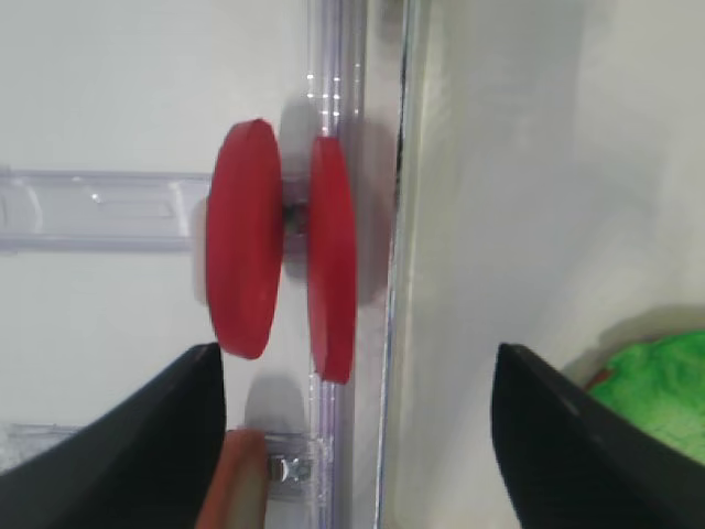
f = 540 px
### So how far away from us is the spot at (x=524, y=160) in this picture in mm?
222

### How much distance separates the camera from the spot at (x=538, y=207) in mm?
228

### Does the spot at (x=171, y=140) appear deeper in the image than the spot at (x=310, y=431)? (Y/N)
N.

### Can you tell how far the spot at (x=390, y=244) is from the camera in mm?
235

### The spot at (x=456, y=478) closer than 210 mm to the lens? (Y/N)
N.

